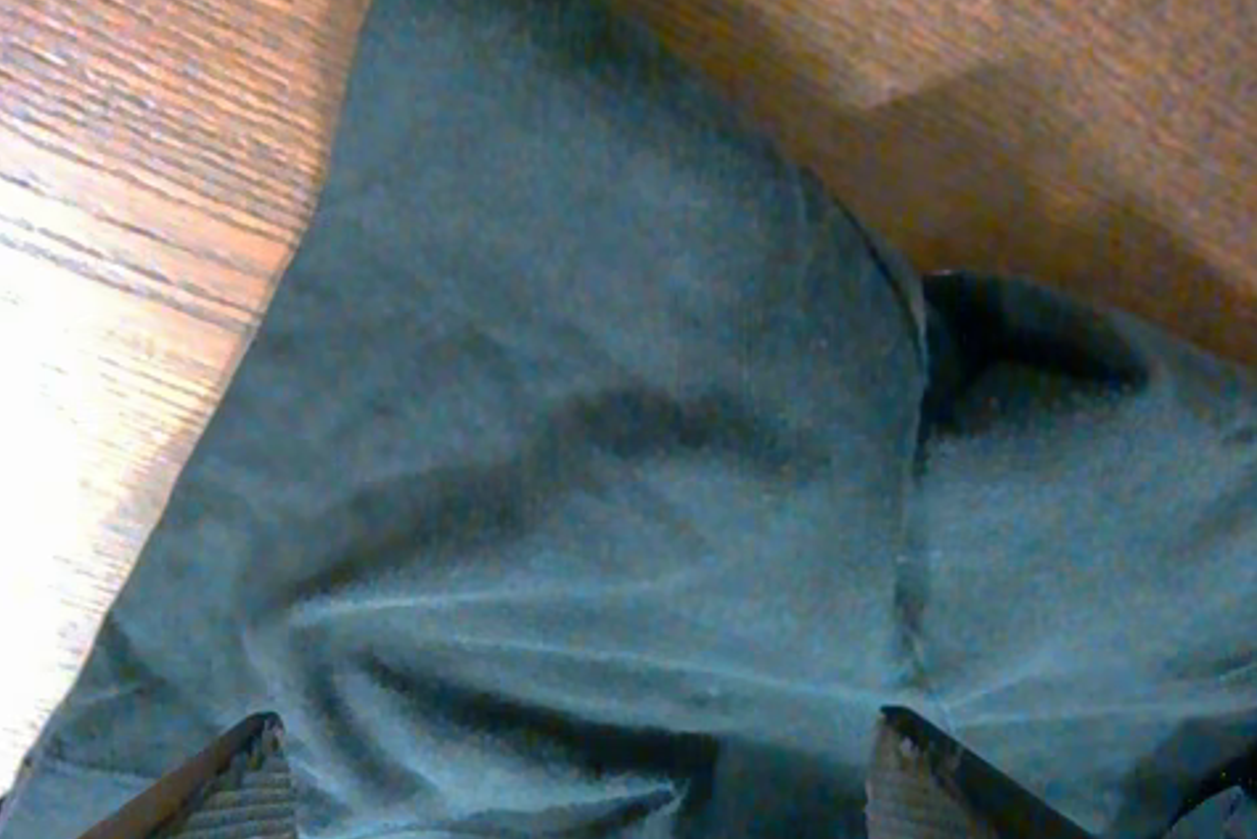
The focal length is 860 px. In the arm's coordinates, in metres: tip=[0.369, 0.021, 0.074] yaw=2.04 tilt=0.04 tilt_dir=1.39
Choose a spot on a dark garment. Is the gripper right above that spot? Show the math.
Dark garment: at (652, 490)
Going straight down, the gripper lands at: (573, 475)
Gap right in the picture: about 0.014 m
Gap up in the picture: about -0.001 m
Picture right, in the arm's axes = (cos(yaw), sin(yaw)) = (cos(2.04), sin(2.04)) = (-0.452, 0.892)
Picture up, in the arm's axes = (-sin(yaw), cos(yaw)) = (-0.892, -0.452)
Move = gap right * picture right + gap up * picture up = 0.014 * (-0.452, 0.892) + (-0.001) * (-0.892, -0.452) = (-0.005, 0.013) m
New position = tip + move = (0.369, 0.021) + (-0.005, 0.013) = (0.364, 0.034) m
Distance to move = sqrt((-0.005)^2 + 0.013^2) = 0.014 m
Lined up (within 0.02 m)? 0.014 < 0.02, so yes
